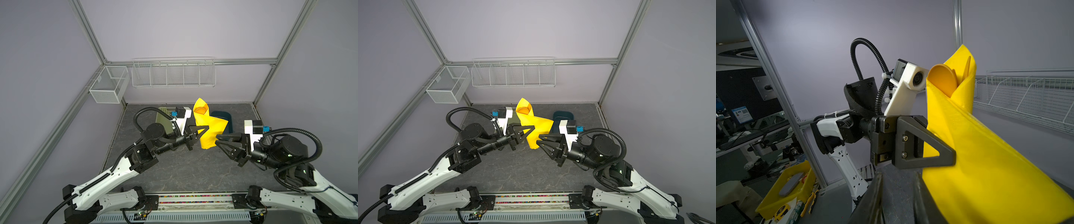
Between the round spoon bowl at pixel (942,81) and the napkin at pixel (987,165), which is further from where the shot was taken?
the round spoon bowl
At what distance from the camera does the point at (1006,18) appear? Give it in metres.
0.562m
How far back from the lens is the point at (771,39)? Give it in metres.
0.550m
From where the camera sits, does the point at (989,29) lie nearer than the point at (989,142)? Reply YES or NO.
NO
